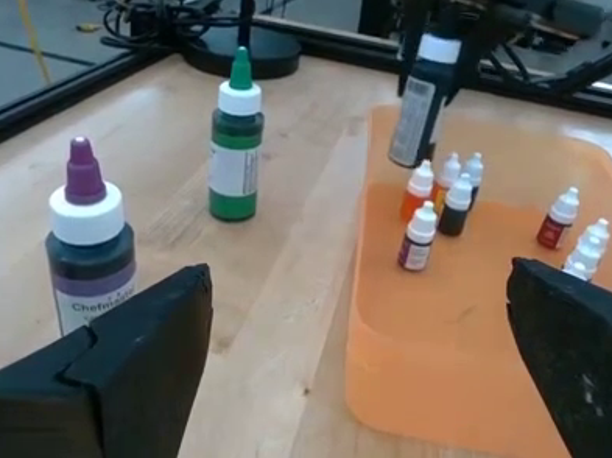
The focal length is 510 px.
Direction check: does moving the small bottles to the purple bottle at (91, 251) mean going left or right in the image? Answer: Left
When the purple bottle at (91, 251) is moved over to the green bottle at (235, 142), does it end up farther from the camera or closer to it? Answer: Farther
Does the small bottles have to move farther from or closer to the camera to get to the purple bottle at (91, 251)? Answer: Closer
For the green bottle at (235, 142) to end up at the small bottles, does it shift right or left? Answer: Right
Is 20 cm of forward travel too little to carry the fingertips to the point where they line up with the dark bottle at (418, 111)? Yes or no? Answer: Yes
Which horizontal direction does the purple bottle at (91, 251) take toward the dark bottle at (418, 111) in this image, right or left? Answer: Right
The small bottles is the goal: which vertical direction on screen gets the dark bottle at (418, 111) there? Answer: Down
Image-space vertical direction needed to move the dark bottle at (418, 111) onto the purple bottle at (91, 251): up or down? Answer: Down
